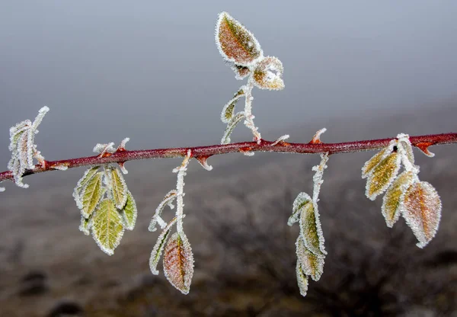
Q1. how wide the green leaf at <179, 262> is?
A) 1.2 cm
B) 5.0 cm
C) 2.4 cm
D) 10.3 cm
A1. A

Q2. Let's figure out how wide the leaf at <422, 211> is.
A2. 1.3 cm

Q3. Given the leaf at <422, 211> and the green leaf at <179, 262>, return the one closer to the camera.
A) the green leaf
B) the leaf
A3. B

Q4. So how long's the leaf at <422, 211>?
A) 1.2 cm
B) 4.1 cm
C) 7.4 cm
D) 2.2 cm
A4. D

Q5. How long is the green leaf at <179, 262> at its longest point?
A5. 2.5 cm

